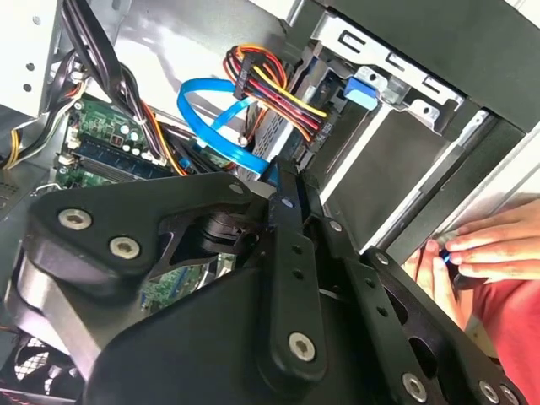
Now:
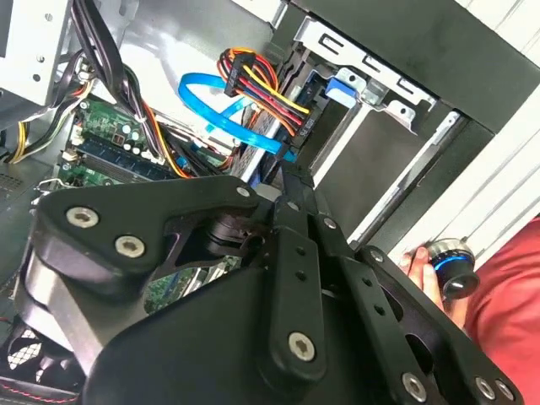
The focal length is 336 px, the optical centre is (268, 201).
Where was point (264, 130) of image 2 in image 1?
[274, 131]
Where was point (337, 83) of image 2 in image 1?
[356, 84]
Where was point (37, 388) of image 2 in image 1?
[47, 399]
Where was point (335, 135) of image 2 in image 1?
[352, 137]
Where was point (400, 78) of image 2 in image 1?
[426, 76]
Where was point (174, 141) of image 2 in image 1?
[176, 141]
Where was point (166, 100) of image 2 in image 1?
[166, 100]
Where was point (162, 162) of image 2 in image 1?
[164, 163]
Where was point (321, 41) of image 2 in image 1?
[341, 39]
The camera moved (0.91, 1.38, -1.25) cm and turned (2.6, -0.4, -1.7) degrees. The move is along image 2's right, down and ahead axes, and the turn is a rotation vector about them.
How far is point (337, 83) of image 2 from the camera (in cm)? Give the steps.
Same point in image 1: (356, 84)
Lens distortion: small
Without the rotation = (356, 84) rotated by (-2.6, 0.4, 1.7) degrees = (360, 103)
Disparity in x = 360 - 337 = 23 px
Pixels from centre = 360 - 268 = 92 px
Depth = (focal length × move right - pixels from centre × move ahead) / disparity = (336 × 0.91 - 92 × (-1.25)) / 23 = (305.76 - (-115)) / 23 = 420.76 / 23 = 18.3 cm
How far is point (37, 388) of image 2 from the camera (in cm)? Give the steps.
Same point in image 1: (47, 399)
Lens distortion: small
Without the rotation = (47, 399) rotated by (-2.6, 0.4, 1.7) degrees = (38, 412)
Disparity in y = 412 - 388 = 24 px
Pixels from centre = 412 - 201 = 211 px
Depth = (focal length × move down - pixels from centre × move ahead) / disparity = (336 × 1.38 - 211 × (-1.25)) / 24 = (463.68 - (-263.75)) / 24 = 727.43 / 24 = 30.3 cm
